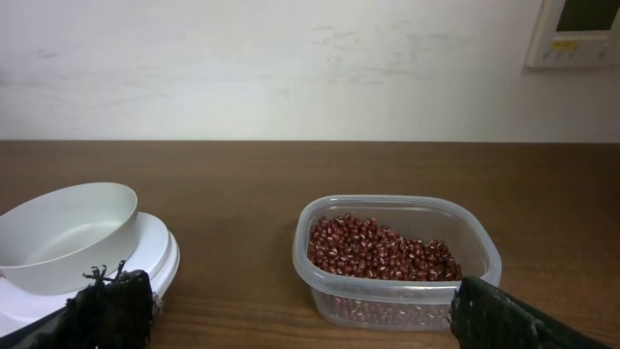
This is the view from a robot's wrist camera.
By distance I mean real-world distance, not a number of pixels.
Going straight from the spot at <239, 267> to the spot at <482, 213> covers 31.4 centimeters.
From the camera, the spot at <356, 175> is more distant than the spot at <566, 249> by 15.6 centimeters.
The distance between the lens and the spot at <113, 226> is 33.2 centimeters.
